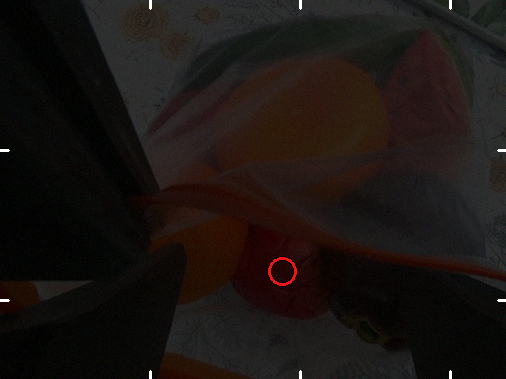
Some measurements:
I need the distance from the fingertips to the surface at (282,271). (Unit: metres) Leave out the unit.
0.041
